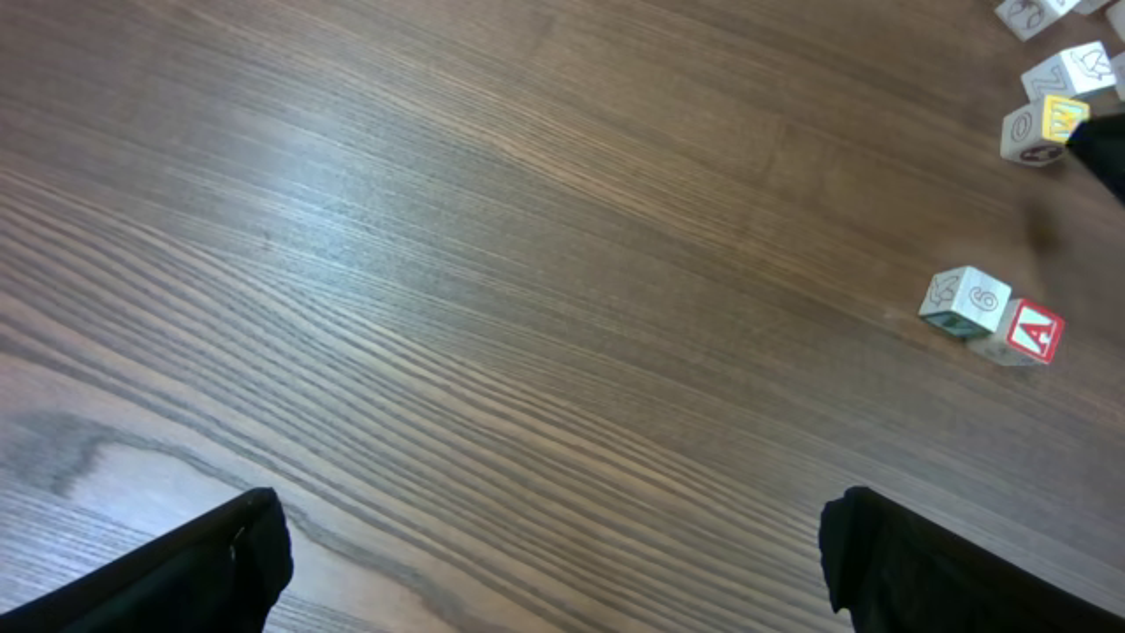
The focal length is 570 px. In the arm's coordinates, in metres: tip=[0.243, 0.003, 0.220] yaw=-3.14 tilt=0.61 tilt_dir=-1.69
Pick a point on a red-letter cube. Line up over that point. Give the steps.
Red-letter cube: at (1030, 331)
Spot straight below the gripper: (527, 438)
Offset right in the picture ≈ 0.288 m
Offset up in the picture ≈ 0.063 m
Picture right, in the arm's axes = (cos(yaw), sin(yaw)) = (cos(-3.14), sin(-3.14)) = (-1.000, -0.002)
Picture up, in the arm's axes = (-sin(yaw), cos(yaw)) = (0.002, -1.000)
Move = offset right · picture right + offset up · picture up = 0.288 · (-1.000, -0.002) + 0.063 · (0.002, -1.000) = (-0.288, -0.064) m
Goal = tip + move = (0.243, 0.003) + (-0.288, -0.064) = (-0.045, -0.061) m
Distance to move = √((-0.288)² + (-0.064)²) = 0.295 m
Already lined up (within 0.02 m)? 0.295 ≥ 0.02, so no
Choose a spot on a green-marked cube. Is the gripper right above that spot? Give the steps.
Green-marked cube: at (965, 301)
Spot straight below the gripper: (527, 438)
Offset right in the picture ≈ 0.250 m
Offset up in the picture ≈ 0.080 m
Picture right, in the arm's axes = (cos(yaw), sin(yaw)) = (cos(-3.14), sin(-3.14)) = (-1.000, -0.002)
Picture up, in the arm's axes = (-sin(yaw), cos(yaw)) = (0.002, -1.000)
Move = offset right · picture right + offset up · picture up = 0.250 · (-1.000, -0.002) + 0.080 · (0.002, -1.000) = (-0.250, -0.081) m
Goal = tip + move = (0.243, 0.003) + (-0.250, -0.081) = (-0.007, -0.078) m
Distance to move = √((-0.250)² + (-0.081)²) = 0.263 m
Lined up (within 0.02 m)? 0.263 ≥ 0.02, so no
